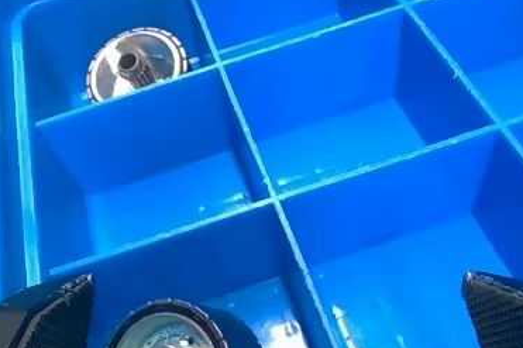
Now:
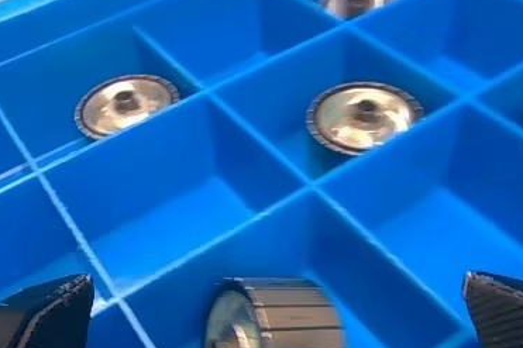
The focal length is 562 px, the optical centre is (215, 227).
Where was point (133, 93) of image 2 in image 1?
out of view
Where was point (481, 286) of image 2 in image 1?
on the gripper
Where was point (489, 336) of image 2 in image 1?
on the gripper
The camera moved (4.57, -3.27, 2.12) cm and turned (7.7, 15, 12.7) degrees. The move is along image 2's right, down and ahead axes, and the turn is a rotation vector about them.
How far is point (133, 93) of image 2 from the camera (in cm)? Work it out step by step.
Match in image 1: out of view, so can't triangulate
Depth by eye ≈ 17.9 cm
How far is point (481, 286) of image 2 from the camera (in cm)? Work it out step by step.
Match in image 1: it moves with the camera, so can't triangulate
Depth by eye ≈ 9.8 cm
